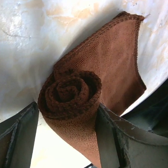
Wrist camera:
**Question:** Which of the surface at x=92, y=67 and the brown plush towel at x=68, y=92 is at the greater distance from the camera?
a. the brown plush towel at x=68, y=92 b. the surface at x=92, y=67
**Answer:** b

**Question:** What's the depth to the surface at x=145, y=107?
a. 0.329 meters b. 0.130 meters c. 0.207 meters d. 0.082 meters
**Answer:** c

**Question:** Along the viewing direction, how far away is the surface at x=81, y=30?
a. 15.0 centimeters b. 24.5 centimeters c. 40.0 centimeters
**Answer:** a

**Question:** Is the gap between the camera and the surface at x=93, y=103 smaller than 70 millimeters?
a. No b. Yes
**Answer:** a

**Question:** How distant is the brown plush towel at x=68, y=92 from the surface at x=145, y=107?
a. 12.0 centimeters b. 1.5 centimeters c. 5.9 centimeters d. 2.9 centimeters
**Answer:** a

